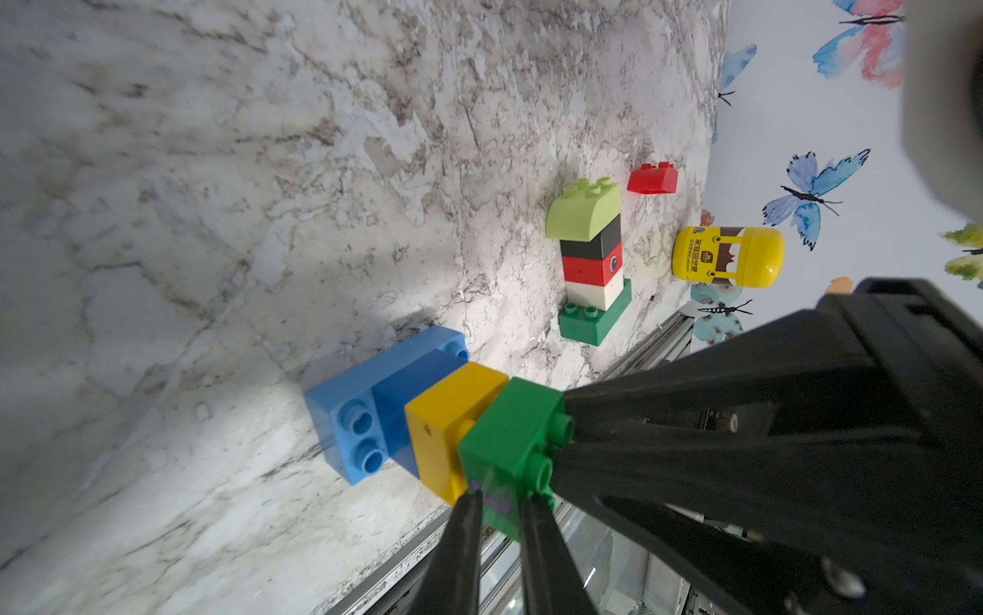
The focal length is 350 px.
**Question:** In this wrist-cam shot, is the yellow brick on the left or the right side of the fingers?
**Answer:** Left.

**Question:** What's the camera depth reading for the yellow brick? A rough figure will do.
**Answer:** 0.10 meters.

